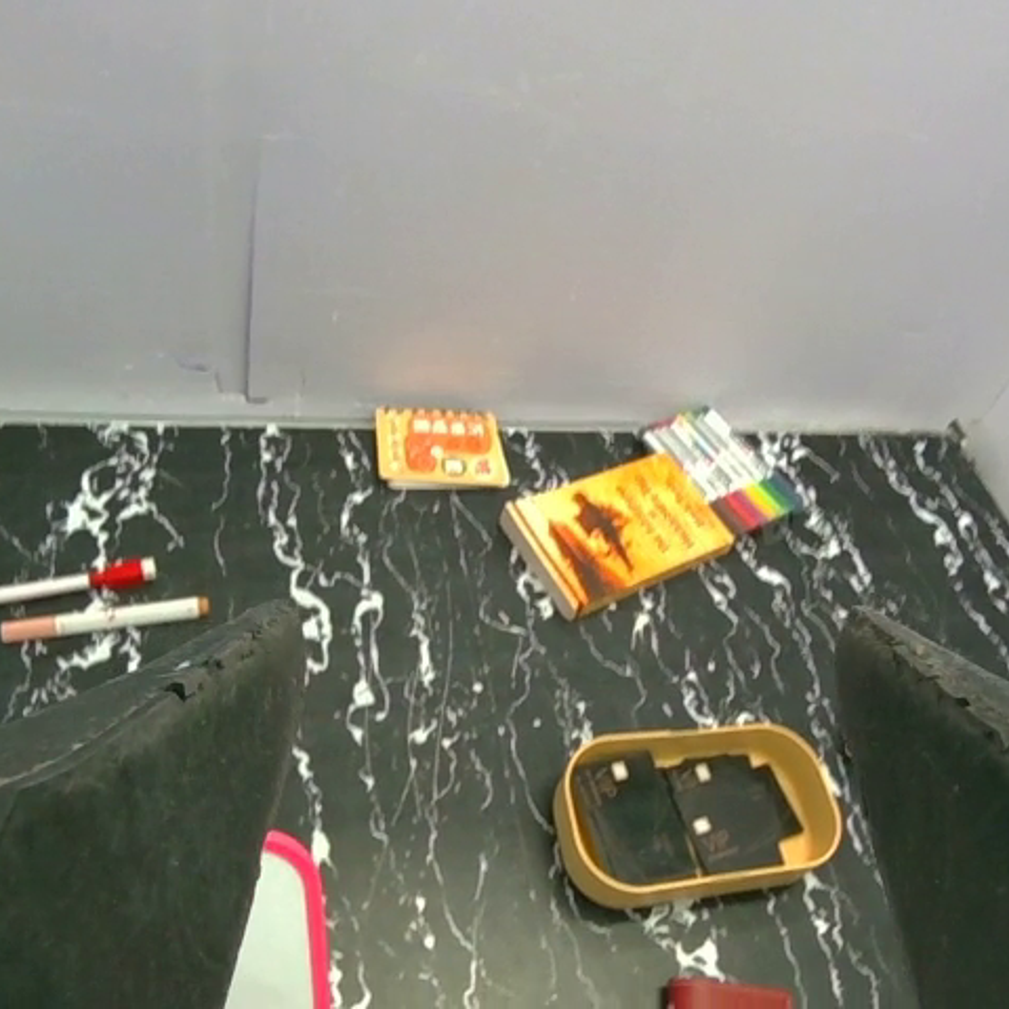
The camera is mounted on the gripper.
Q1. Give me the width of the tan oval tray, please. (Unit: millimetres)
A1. 112 millimeters

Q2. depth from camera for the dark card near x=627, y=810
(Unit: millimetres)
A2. 591 millimeters

